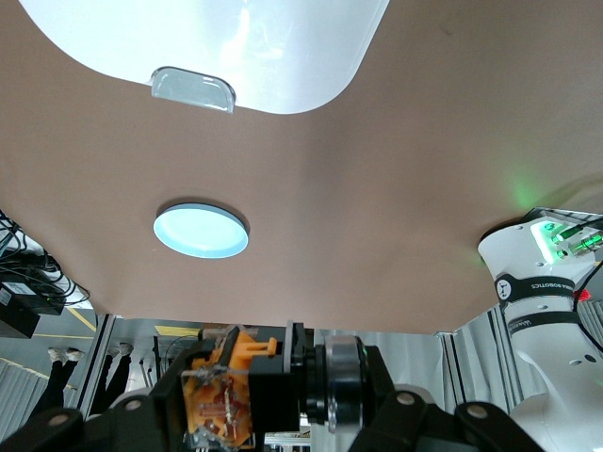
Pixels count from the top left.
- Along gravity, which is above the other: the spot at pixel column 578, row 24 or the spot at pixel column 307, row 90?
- It's the spot at pixel column 307, row 90.
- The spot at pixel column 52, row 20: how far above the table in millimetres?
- It's 153 mm up.
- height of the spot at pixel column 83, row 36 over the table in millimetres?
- Its height is 152 mm.
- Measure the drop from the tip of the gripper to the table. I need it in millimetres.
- The drop is 360 mm.
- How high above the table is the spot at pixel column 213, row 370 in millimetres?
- Its height is 373 mm.
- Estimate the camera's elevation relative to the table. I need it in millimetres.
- The camera is at 401 mm.
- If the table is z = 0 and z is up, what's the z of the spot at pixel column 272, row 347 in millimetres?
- It's 363 mm up.
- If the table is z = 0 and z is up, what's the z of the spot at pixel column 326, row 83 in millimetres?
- Its height is 150 mm.
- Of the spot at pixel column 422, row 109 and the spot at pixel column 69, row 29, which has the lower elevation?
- The spot at pixel column 422, row 109 is lower.
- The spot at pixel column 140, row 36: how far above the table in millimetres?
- It's 152 mm up.
